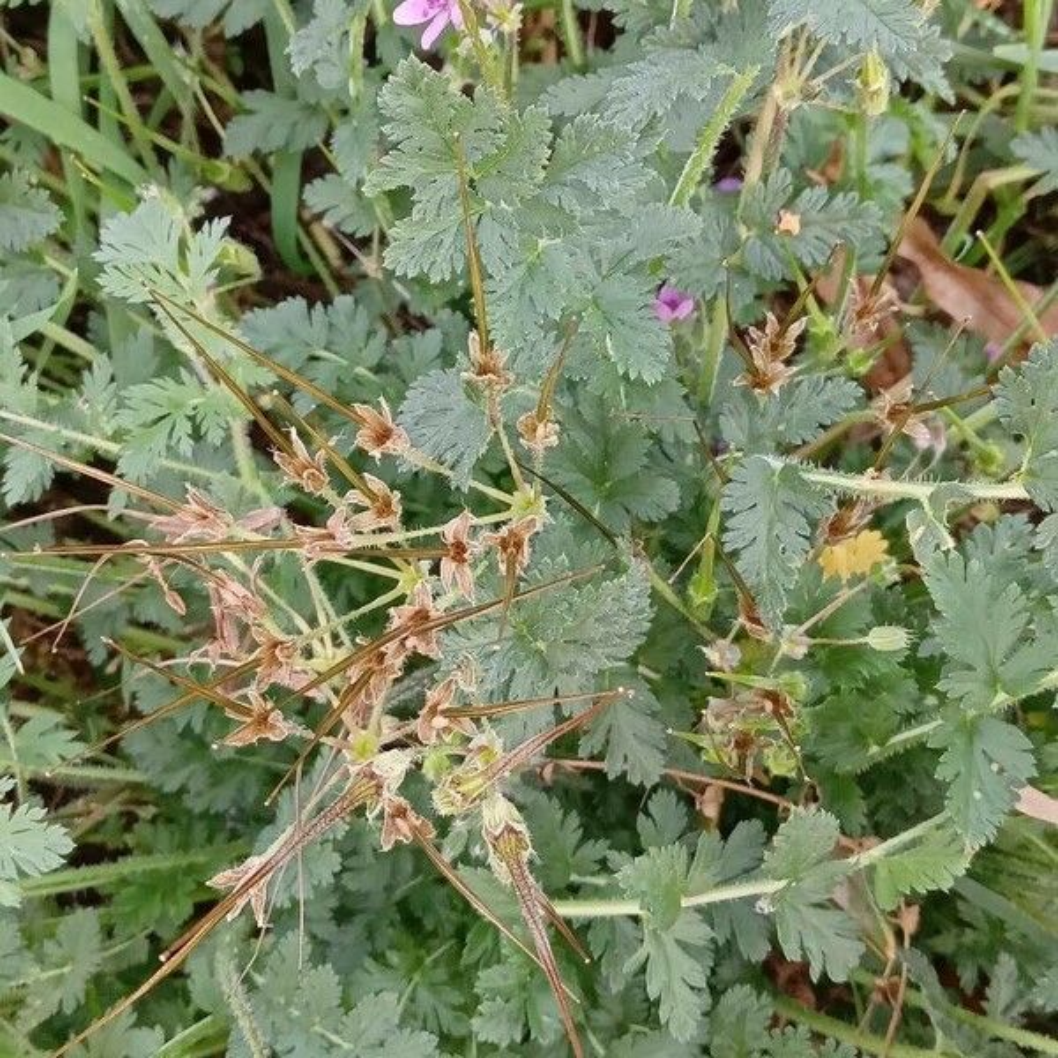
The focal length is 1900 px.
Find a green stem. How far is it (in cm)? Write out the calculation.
Pixel: (730, 889)
Opposite edges: (565, 917), (942, 819)
Size in the image = sqrt((942 - 565)^2 + (917 - 819)^2) = 390 px
Physical size ≈ 6.5 cm
Depth = focal length * physical size / size in the image = 1900 * 6.5 / 390 = 31.7 cm
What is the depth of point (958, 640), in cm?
29.4
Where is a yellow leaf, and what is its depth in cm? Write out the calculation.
Pixel: (854, 554)
Opposite edges: (822, 566), (887, 543)
Size in the image = sqrt((887 - 822)^2 + (566 - 543)^2) = 69 px
Physical size ≈ 1.3 cm
Depth = focal length * physical size / size in the image = 1900 * 1.3 / 69 = 35.8 cm
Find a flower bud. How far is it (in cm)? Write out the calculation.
Pixel: (873, 85)
Opposite edges: (871, 52), (873, 117)
Size in the image = sqrt((873 - 871)^2 + (117 - 52)^2) = 65 px
Physical size ≈ 1.0 cm
Depth = focal length * physical size / size in the image = 1900 * 1.0 / 65 = 29.2 cm
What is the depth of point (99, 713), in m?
0.416
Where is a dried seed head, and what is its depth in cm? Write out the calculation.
Pixel: (254, 889)
Opposite edges: (230, 921), (281, 834)
Size in the image = sqrt((281 - 230)^2 + (921 - 834)^2) = 101 px
Physical size ≈ 1.5 cm
Depth = focal length * physical size / size in the image = 1900 * 1.5 / 101 = 28.2 cm
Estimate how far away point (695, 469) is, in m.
0.355
